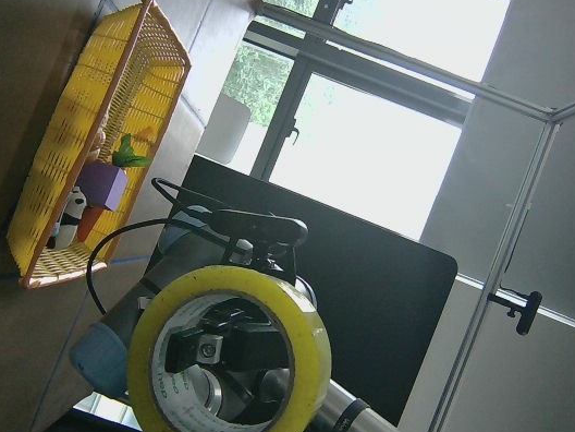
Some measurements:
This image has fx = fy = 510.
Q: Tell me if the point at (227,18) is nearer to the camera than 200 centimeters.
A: Yes.
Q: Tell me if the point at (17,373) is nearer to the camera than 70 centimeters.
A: No.
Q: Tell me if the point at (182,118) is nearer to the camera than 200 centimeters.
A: Yes.
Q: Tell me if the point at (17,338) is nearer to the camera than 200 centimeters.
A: Yes.
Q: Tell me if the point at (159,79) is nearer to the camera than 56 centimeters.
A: No.
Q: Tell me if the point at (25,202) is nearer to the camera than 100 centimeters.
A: Yes.
